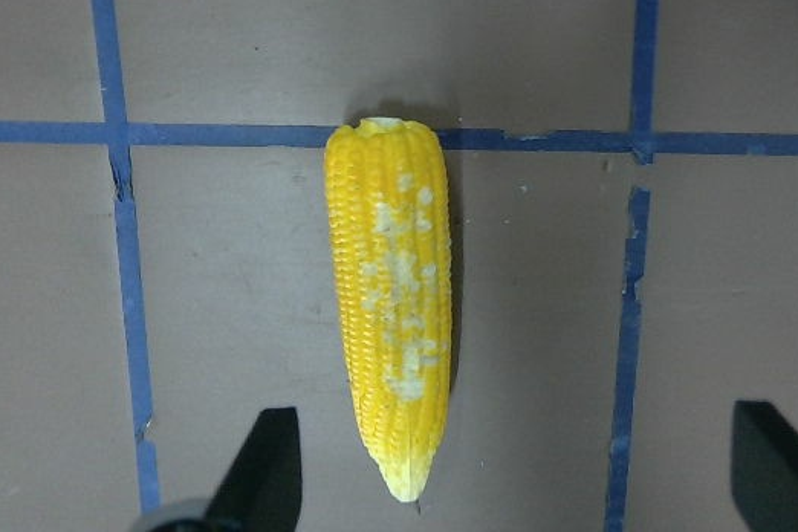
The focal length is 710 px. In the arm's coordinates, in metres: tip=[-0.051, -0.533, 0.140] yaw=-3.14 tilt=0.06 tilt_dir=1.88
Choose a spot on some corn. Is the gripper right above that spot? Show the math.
Corn: pixel (384, 165)
Going straight down, the gripper lands at: (476, 224)
Error right in the image ≈ -0.038 m
Error up in the image ≈ 0.036 m
Image right, in the arm's axes = (cos(yaw), sin(yaw)) = (cos(-3.14), sin(-3.14)) = (-1.000, -0.002)
Image up, in the arm's axes = (-sin(yaw), cos(yaw)) = (0.002, -1.000)
Move = error right * image right + error up * image up = -0.038 * (-1.000, -0.002) + 0.036 * (0.002, -1.000) = (0.038, -0.036) m
Target = tip + move = (-0.051, -0.533) + (0.038, -0.036) = (-0.013, -0.569) m
Distance to move = sqrt(0.038^2 + (-0.036)^2) = 0.052 m
Lined up (within 0.02 m)? 0.052 >= 0.02, so no
